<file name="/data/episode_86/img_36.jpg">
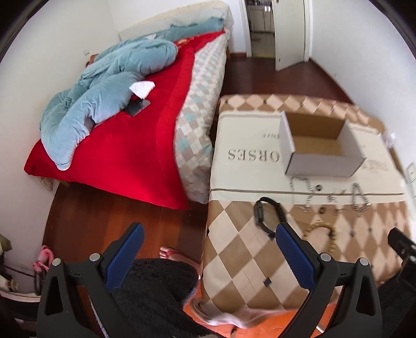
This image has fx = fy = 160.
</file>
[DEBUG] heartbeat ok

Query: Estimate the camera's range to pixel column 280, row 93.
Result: 1168 mm
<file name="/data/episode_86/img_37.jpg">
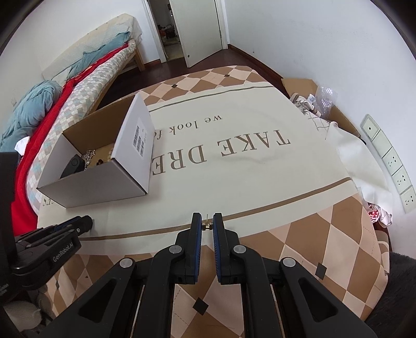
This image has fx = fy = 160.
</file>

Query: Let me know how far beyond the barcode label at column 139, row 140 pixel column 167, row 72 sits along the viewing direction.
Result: 1295 mm
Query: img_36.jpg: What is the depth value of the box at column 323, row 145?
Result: 318 mm
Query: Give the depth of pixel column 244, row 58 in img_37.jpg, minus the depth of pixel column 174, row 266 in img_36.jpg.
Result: 1042 mm
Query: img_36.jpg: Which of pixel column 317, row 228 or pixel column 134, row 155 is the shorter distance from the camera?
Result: pixel column 317, row 228
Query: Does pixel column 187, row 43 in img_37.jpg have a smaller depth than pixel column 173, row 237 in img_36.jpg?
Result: no
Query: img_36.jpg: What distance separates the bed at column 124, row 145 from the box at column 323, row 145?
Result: 535 mm
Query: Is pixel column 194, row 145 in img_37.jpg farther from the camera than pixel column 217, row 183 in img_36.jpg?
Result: no
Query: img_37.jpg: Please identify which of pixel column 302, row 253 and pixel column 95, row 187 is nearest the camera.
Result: pixel column 302, row 253
